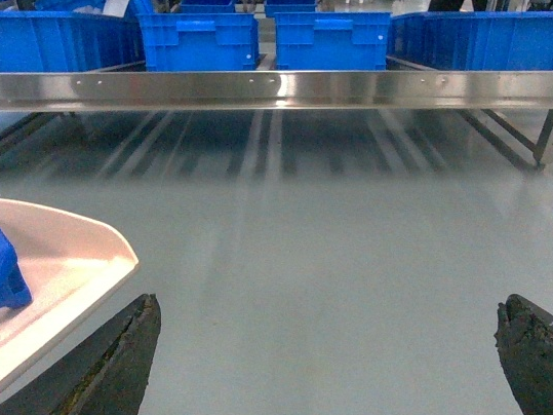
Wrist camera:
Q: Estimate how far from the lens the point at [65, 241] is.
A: Roughly 12.5 in from the viewpoint.
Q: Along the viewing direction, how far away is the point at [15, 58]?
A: 44.2 in.
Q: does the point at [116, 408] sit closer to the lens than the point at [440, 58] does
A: Yes
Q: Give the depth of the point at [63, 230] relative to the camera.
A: Somewhere near 12.5 in.
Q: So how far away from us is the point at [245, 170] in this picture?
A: It's roughly 56.2 in from the lens.
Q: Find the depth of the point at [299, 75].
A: Roughly 43.7 in from the viewpoint.
